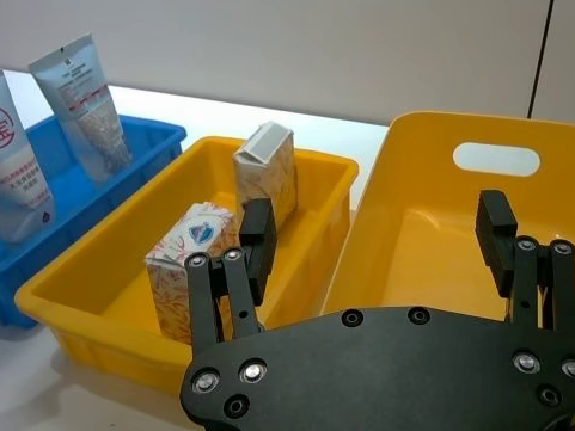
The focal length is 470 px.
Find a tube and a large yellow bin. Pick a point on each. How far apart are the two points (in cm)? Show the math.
Tube: pixel (71, 79), depth ~ 44.9 cm
Large yellow bin: pixel (410, 253), depth ~ 46.1 cm
Difference in the image plane ~ 36.9 cm
Depth difference = 46.1 - 44.9 = 1.2 cm
Total distance = sqrt(difference in the image plane**2 + depth difference**2) = sqrt(36.9**2 + 1.2**2) = 36.9 cm
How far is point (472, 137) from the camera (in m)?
0.455
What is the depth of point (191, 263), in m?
0.155
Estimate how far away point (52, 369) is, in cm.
35.7
